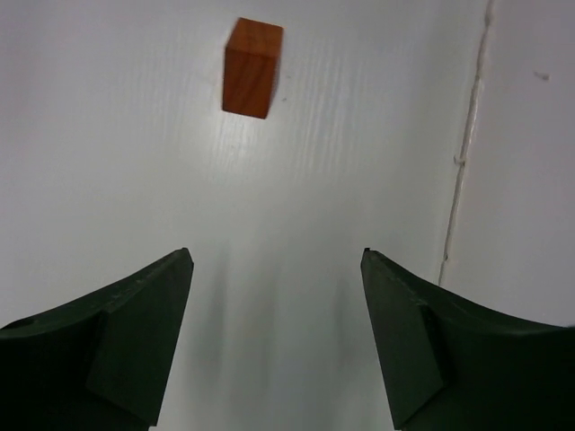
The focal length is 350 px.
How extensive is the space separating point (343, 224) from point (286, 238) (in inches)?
1.53

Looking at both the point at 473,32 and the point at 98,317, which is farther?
the point at 473,32

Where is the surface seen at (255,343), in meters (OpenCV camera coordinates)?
(-0.024, 0.086, 0.236)

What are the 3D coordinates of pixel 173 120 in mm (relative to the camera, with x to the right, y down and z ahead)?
(-73, -60, 220)

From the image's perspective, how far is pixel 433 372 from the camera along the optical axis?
7.7cm

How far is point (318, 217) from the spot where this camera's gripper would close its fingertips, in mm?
87

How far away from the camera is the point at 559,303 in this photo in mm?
241

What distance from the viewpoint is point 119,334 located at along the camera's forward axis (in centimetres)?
8.9

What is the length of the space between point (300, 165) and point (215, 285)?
3.79 inches

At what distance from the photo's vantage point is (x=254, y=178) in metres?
0.226

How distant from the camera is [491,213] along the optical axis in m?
0.234

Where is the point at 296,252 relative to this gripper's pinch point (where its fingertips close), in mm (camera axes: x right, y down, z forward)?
(11, 6, 83)

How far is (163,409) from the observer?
0.236 metres

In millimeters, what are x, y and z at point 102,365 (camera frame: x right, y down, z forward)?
(-44, 35, 81)

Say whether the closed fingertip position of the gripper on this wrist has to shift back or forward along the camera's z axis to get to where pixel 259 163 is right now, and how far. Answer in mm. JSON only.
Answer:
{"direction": "forward", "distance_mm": 77}

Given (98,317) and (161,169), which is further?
(161,169)

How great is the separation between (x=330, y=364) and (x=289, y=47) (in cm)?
21.1

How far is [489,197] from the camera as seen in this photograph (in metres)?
0.233

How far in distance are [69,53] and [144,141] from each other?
0.223ft

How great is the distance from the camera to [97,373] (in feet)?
0.260

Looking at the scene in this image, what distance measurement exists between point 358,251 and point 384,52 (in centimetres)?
13.0

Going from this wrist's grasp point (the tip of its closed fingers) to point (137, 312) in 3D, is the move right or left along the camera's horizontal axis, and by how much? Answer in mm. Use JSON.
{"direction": "left", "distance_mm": 37}

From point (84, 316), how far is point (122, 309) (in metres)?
0.011

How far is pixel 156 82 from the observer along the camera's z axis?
0.217m

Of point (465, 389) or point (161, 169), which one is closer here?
point (465, 389)
